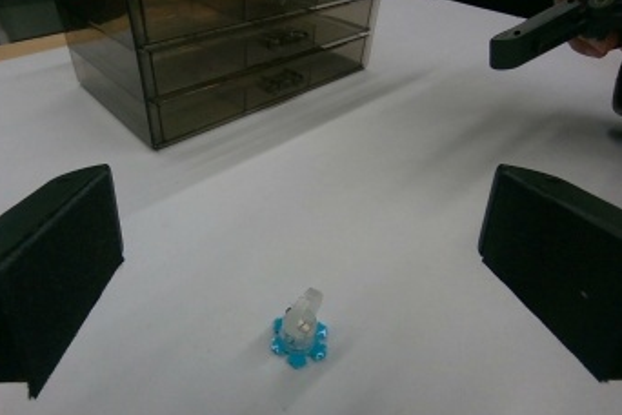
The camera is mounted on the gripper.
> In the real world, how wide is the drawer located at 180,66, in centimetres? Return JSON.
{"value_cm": 2.7}
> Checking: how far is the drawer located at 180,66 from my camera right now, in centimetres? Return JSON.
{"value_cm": 25.3}
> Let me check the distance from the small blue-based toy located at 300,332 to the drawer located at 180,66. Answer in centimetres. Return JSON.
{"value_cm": 18.2}
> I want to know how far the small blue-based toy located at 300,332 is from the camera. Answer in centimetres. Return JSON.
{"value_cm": 15.9}
